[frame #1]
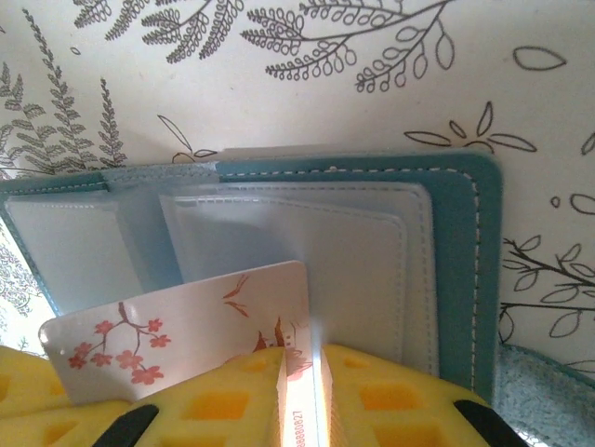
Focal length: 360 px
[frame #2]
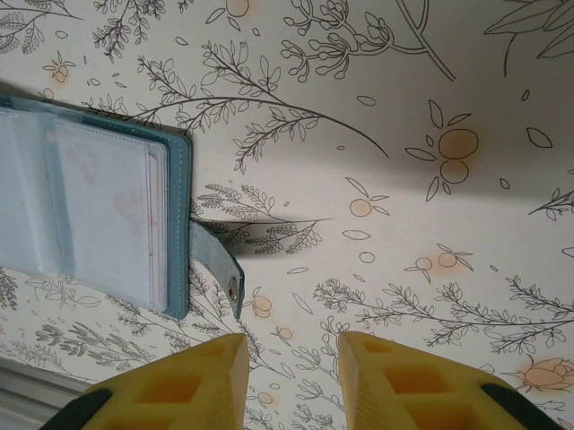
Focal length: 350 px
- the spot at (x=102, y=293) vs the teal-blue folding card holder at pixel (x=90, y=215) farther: The spot at (x=102, y=293).
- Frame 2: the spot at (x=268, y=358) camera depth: 8 in.
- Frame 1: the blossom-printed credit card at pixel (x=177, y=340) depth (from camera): 3 in.
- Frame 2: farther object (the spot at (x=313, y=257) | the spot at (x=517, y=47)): The spot at (x=313, y=257).
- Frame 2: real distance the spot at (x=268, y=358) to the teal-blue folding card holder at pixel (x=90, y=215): 5 in.
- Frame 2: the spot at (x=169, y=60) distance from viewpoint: 6 in.
